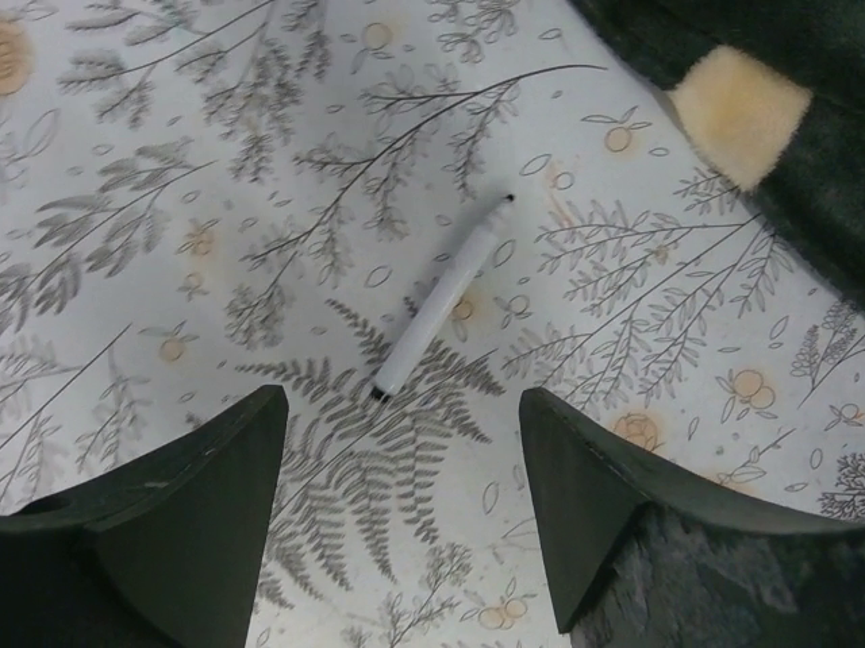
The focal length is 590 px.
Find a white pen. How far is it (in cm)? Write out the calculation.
Position in the image: (398, 367)
Opposite edges: (375, 399), (512, 196)
Apparent span = √((512 − 375)² + (399 − 196)²) = 245 px
True span ≈ 8.5 cm
Depth = focal length × true span ÷ apparent span = 590 × 8.5 ÷ 245 = 20.5 cm
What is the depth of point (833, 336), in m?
0.201
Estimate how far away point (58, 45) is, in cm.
20.7
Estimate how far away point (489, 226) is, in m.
0.197
